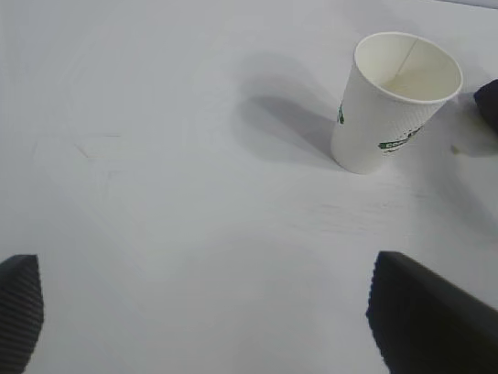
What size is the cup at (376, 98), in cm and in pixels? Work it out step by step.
Actual span ≈ 12.7 cm
Opposite edges: (331, 142), (434, 44)
Apparent span = sqrt((434 - 331)^2 + (142 - 44)^2) = 142 px
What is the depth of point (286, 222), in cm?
43.4
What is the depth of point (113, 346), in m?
0.353
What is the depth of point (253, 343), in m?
0.364
